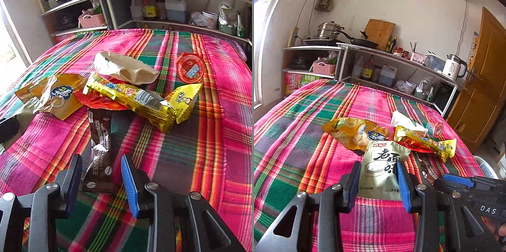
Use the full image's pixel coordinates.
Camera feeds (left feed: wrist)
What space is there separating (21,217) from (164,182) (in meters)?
0.111

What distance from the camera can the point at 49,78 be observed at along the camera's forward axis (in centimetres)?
22.1

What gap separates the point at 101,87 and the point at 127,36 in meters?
0.308

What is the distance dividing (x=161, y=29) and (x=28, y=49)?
1.207 m

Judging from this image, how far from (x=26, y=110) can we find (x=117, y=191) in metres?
0.122

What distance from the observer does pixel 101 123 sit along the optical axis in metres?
0.149

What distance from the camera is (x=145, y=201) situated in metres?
0.074

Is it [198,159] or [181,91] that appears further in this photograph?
[181,91]

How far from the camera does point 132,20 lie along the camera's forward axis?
3.263 feet

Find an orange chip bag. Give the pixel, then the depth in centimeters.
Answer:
[58, 98], 19.2 centimeters

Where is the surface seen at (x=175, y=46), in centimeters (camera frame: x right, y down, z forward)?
(12.0, -17.6, 28.7)

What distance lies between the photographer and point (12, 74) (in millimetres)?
1902

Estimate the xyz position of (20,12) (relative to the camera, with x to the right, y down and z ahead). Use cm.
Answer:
(-85.3, -99.3, 71.7)

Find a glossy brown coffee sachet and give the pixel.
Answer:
(100, 148)

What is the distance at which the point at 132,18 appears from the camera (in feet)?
3.196

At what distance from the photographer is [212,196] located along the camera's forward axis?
10.1 cm

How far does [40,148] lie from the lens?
156 mm

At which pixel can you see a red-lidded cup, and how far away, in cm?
[190,69], 18.4 cm

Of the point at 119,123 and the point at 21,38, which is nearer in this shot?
the point at 119,123

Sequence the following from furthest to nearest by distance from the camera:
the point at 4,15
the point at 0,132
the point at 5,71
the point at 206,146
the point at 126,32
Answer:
the point at 5,71 > the point at 4,15 > the point at 126,32 > the point at 206,146 > the point at 0,132

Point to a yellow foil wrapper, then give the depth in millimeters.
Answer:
(134, 100), 143 millimeters
